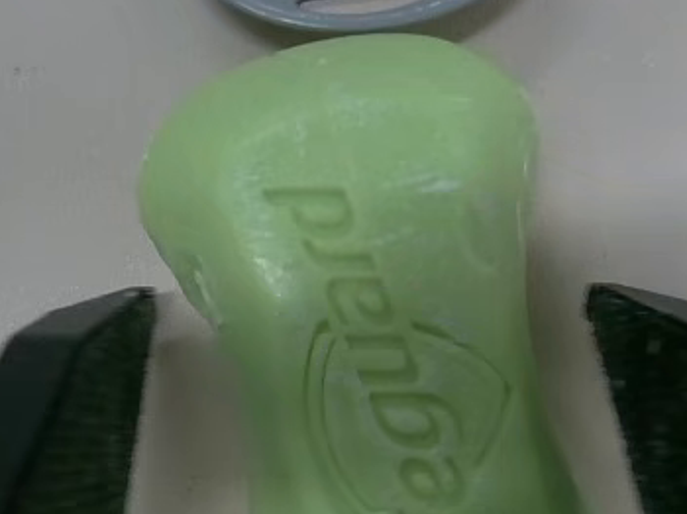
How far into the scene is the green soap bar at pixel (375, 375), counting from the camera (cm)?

Approximately 8.2cm.

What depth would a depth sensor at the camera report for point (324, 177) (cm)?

The camera is 8.4cm from point (324, 177).

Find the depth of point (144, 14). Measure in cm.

Estimated at 11.8cm.

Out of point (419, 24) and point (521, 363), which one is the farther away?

The farther one is point (419, 24).

